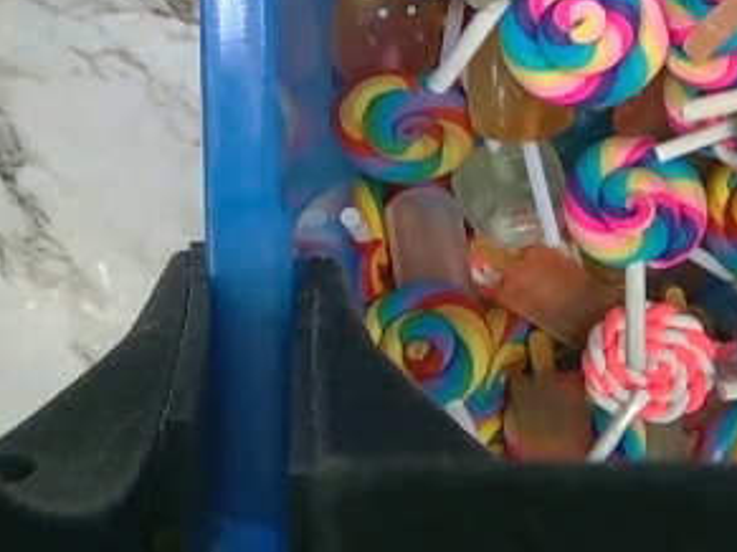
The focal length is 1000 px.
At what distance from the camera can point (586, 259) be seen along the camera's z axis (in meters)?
0.190

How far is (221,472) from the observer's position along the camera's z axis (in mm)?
120

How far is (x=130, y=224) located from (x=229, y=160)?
4.99 inches

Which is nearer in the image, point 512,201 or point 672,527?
point 672,527

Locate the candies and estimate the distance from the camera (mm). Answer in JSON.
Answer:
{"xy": [682, 24], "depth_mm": 160}

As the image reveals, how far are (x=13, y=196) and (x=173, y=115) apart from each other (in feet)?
0.151

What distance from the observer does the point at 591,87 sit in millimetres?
163

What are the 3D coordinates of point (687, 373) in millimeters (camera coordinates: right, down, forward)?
(60, 18, 194)

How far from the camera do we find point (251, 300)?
12.4 cm

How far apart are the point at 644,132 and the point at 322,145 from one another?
0.059 meters

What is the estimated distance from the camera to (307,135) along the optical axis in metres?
0.142

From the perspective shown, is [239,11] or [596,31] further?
[596,31]

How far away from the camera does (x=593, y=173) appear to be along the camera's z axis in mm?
179

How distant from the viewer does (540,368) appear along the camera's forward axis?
0.646 ft

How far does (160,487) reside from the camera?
0.073 metres

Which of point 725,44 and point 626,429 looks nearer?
point 725,44

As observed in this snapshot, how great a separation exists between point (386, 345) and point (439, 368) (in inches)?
0.42

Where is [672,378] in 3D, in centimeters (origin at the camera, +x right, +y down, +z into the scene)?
(5.7, 1.9, 19.5)
